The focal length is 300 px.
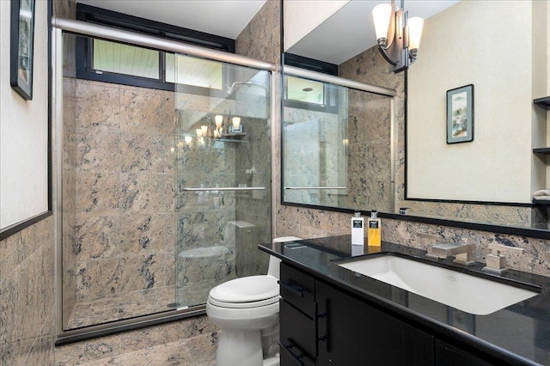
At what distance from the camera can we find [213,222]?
2.54 m

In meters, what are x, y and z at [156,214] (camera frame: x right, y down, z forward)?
(-1.22, 0.32, 3.10)

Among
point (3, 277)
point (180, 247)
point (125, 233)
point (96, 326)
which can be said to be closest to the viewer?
point (3, 277)

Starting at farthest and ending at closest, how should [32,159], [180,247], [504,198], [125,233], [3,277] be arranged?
1. [125,233]
2. [180,247]
3. [32,159]
4. [504,198]
5. [3,277]

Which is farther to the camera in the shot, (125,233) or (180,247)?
(125,233)

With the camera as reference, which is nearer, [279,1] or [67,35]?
[67,35]

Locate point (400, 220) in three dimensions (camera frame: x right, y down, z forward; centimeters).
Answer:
(58, 17, 140)

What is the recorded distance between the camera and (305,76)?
2.27 meters

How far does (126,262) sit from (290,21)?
2662 mm

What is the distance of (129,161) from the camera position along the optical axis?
2.99 m

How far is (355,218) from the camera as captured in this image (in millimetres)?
1435

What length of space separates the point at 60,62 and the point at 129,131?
1.06 meters

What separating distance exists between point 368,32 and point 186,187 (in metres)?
1.67

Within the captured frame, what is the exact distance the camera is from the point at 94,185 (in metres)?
2.84

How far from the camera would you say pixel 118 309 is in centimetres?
254

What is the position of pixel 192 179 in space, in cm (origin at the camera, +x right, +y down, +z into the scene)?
(-65, -2, 239)

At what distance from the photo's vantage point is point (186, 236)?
8.20 ft

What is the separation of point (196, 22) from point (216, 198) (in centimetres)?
184

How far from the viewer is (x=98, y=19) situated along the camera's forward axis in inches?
110

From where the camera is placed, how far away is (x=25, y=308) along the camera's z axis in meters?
1.13

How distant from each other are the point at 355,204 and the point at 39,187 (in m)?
1.64

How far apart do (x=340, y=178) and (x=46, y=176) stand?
5.58 feet

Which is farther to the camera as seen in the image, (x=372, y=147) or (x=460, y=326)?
(x=372, y=147)
